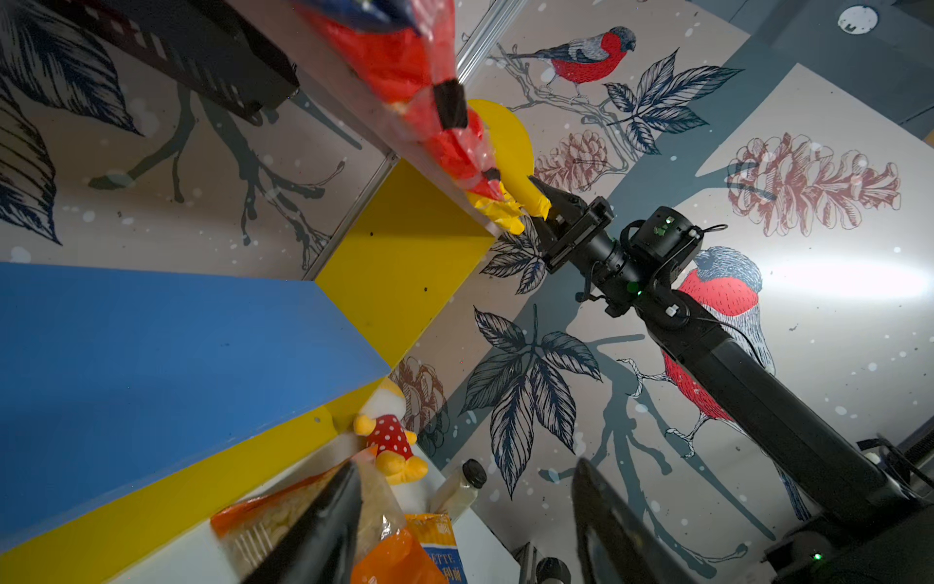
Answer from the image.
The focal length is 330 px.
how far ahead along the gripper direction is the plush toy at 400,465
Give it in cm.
Around 26.3cm
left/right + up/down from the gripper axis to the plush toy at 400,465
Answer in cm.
Left by 9.1cm; down by 35.3cm
